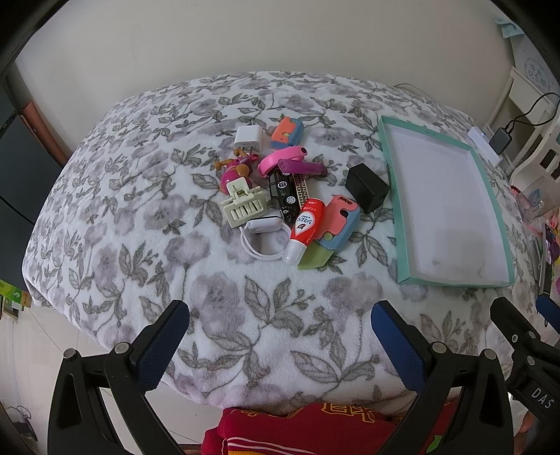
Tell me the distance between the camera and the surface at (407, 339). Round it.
7 centimeters
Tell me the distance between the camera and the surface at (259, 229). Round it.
25 centimeters
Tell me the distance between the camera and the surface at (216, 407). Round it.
18 centimeters
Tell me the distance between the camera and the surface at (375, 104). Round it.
37 centimeters
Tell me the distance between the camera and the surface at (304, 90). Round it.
40 centimeters
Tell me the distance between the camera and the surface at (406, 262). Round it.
21 centimeters
